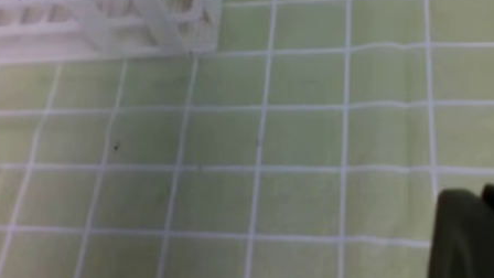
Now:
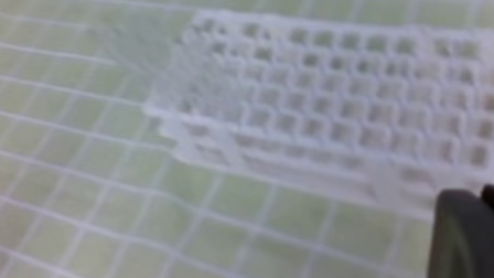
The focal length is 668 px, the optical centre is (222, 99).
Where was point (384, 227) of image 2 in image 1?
[109, 77]
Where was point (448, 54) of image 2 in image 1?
out of view
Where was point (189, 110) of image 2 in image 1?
out of view
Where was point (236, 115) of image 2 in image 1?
out of view
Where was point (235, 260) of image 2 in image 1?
out of view
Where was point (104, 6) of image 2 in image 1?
out of view
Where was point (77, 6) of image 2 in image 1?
out of view
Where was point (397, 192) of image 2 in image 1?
[111, 35]
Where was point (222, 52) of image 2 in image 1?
out of view
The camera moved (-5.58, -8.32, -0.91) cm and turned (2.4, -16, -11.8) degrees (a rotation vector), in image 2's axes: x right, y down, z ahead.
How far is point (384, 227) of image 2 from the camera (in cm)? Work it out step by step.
Match in image 1: (109, 77)
Lens distortion: small
With the camera's turn undone = (109, 77) rotated by (-2.4, 16, 11.8) degrees = (300, 102)
Disparity in y = 102 - 227 = -125 px
Pixels from centre = 102 - 99 = 3 px
Depth = (focal length × move down - pixels from centre × move ahead) / disparity = (668 × (-8.32) - 3 × (-0.91)) / (-125) = (-5557.76 - (-2.73)) / (-125) = -5555.03 / (-125) = 44.4 cm
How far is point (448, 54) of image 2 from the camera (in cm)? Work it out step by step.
Match in image 1: out of view, so can't triangulate
Depth ≈ 43.5 cm
